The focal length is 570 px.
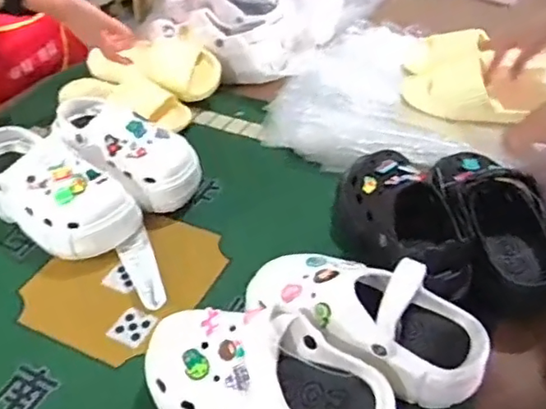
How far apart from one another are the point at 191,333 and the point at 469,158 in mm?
419

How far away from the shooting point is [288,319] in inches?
22.10

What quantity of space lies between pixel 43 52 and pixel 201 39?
11.91 inches

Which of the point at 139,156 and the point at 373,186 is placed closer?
the point at 373,186

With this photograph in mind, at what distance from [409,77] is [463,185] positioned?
36.0 cm

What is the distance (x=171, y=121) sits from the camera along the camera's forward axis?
969mm

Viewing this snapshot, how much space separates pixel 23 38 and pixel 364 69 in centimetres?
61.3

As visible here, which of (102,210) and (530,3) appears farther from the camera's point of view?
(530,3)

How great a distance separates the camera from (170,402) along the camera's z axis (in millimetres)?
551

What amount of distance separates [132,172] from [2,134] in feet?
0.609

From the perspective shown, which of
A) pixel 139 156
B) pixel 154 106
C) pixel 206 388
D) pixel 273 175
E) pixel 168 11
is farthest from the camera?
pixel 168 11

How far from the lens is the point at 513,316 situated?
611mm

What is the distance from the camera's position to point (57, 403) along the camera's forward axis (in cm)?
61.7

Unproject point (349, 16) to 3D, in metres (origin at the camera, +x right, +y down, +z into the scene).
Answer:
(0.150, -0.370, 1.119)

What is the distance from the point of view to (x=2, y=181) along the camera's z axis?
29.68 inches

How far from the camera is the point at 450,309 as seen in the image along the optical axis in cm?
57.3

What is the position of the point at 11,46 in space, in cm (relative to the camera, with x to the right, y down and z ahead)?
(-46.1, -28.0, 103.7)

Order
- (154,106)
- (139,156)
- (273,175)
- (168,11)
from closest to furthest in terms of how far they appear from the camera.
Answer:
(139,156) < (273,175) < (154,106) < (168,11)

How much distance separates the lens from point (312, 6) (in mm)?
1084

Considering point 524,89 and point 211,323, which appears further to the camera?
point 524,89

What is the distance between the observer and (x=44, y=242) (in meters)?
0.746

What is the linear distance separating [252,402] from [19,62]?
814mm

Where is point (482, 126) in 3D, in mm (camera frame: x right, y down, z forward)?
(320, -119, 860)
